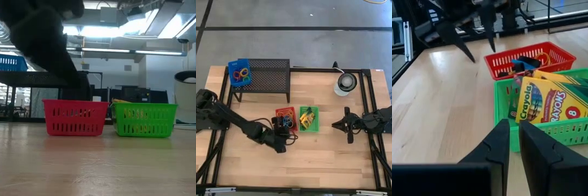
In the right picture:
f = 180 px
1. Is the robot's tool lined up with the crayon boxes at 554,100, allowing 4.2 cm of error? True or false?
False
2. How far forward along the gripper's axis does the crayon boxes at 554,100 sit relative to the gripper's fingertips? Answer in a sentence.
The axial distance from the jaws to the crayon boxes at 554,100 is 12.9 cm.
